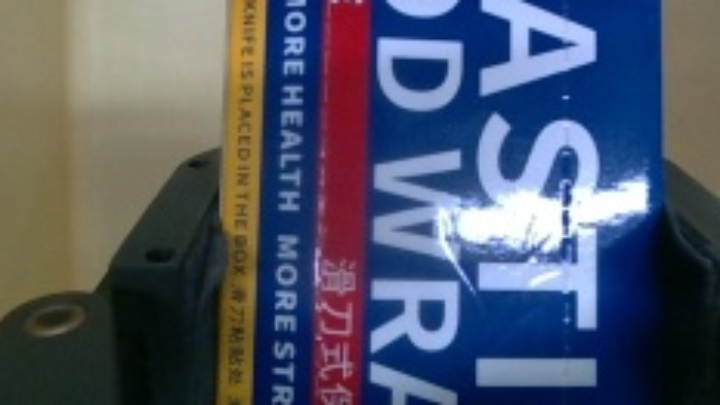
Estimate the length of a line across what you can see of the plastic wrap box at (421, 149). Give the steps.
Physical span ≈ 5.4 cm
Edge pixels: (227, 149), (659, 149)
Apparent span = 659 - 227 = 432 px
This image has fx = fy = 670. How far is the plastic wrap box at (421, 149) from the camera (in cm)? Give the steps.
Depth = focal length * physical span / apparent span = 670 * 5.4 / 432 = 8.4 cm
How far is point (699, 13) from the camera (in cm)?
11.9
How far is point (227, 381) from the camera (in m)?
0.08
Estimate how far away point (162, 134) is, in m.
0.24
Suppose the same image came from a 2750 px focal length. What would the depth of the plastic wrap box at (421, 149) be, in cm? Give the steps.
Depth = focal length * physical span / apparent span = 2750 * 5.4 / 432 = 34.4 cm
